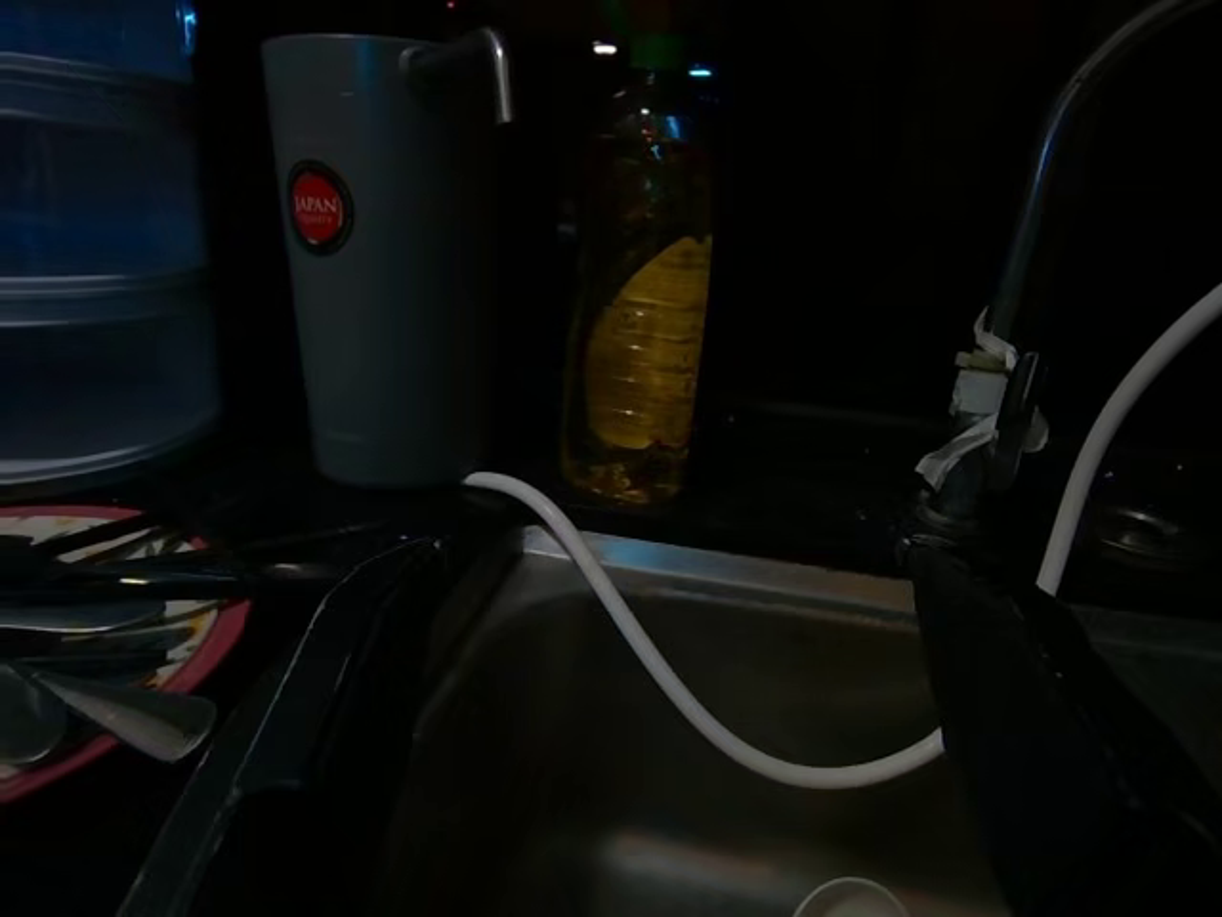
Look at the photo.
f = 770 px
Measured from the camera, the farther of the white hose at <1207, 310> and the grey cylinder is the grey cylinder.
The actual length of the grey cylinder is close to 236 mm.
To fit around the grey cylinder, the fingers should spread 111 mm.
